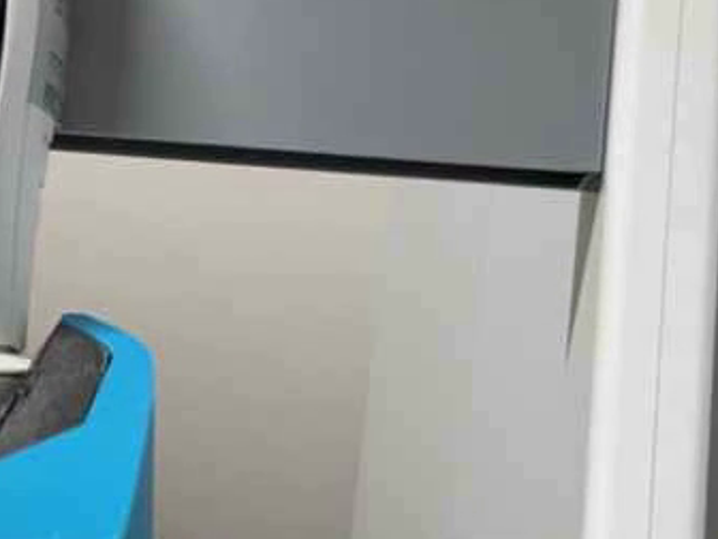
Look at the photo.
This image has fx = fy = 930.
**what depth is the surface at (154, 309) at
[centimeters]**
About 85.7 cm

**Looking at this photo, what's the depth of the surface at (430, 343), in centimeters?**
About 39.8 cm

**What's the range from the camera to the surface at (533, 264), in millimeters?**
About 304 mm

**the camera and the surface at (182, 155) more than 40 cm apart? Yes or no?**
No

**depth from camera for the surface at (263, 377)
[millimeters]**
About 858 mm

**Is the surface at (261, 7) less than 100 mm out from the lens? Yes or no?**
No

